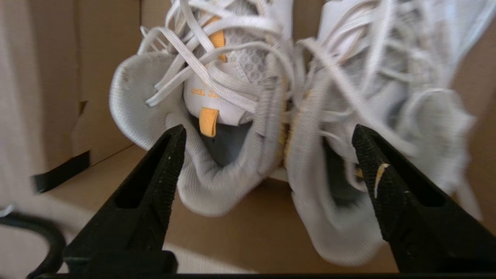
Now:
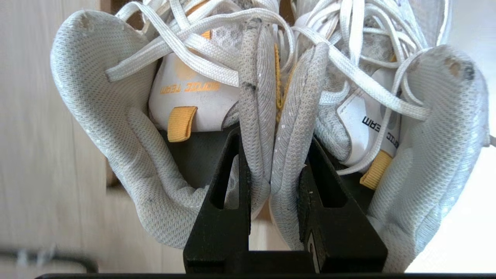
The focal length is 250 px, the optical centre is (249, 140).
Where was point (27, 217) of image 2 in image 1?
out of view
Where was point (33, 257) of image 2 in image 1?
out of view
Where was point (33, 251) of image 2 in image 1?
out of view
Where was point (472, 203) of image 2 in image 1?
out of view
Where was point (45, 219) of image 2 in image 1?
out of view
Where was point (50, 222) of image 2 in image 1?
out of view
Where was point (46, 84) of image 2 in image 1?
out of view
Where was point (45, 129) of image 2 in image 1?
out of view
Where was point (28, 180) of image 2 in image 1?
out of view
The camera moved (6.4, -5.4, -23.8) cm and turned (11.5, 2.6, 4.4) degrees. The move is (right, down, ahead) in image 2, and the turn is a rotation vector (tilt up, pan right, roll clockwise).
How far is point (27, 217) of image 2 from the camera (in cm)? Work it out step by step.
Match in image 1: out of view, so can't triangulate
Depth by eye ≈ 60.6 cm
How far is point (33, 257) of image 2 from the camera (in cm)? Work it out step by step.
Match in image 1: out of view, so can't triangulate
Depth by eye ≈ 63.3 cm
